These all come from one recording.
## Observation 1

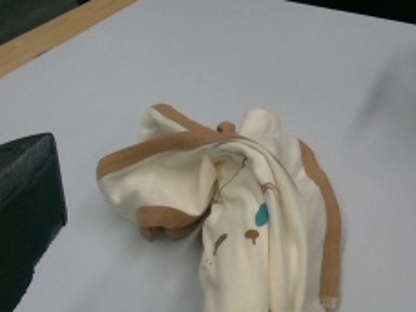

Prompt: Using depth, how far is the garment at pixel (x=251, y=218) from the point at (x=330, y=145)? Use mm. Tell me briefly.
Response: Somewhere around 158 millimeters.

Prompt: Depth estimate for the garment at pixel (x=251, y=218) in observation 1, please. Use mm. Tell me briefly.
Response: About 210 millimeters.

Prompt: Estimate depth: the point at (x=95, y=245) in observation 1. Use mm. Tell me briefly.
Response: Close to 271 millimeters.

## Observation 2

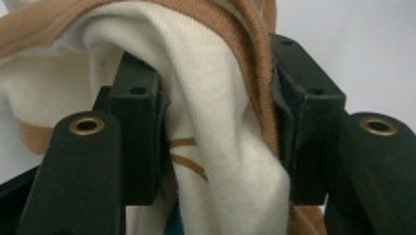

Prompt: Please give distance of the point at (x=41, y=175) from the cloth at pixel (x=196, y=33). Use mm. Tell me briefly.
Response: Looks like 45 millimeters.

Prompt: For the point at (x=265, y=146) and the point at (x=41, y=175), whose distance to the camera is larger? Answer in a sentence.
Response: The point at (x=265, y=146) lies farther out.

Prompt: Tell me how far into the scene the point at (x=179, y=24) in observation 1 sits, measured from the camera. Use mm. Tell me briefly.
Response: Around 512 millimeters.

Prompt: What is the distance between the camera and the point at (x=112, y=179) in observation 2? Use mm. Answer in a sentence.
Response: It's 63 millimeters away.

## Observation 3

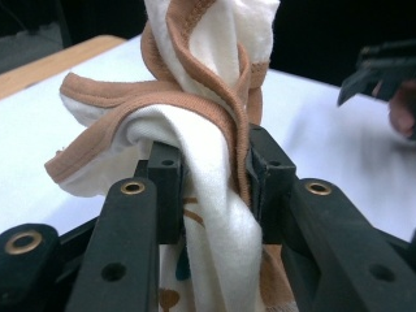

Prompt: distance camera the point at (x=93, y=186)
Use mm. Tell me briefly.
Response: About 152 millimeters from the camera.

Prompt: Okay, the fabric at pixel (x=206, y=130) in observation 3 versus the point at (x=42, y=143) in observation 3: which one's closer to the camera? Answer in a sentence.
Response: It's the fabric at pixel (x=206, y=130) in observation 3.

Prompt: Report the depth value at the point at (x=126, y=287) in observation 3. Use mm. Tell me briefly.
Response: Close to 48 millimeters.

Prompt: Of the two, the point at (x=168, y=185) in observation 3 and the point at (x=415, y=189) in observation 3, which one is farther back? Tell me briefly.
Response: Probably the point at (x=415, y=189) in observation 3.

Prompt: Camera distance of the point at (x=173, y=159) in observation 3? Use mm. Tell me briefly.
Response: Somewhere near 88 millimeters.

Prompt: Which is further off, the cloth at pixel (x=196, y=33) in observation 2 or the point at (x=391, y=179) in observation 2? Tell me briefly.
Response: The cloth at pixel (x=196, y=33) in observation 2.

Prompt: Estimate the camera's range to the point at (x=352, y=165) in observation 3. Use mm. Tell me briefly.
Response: About 345 millimeters.

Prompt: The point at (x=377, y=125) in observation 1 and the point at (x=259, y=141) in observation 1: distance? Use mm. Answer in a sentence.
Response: I get 141 millimeters.

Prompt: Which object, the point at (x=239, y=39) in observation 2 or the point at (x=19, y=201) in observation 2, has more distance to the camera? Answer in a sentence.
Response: That would be the point at (x=239, y=39) in observation 2.

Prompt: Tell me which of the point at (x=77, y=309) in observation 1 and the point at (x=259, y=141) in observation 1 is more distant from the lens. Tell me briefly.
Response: the point at (x=259, y=141) in observation 1

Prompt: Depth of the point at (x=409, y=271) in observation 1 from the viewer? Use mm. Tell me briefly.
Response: Looks like 247 millimeters.

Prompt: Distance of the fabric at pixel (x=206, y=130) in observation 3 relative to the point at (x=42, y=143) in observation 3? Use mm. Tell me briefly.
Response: 273 millimeters or so.

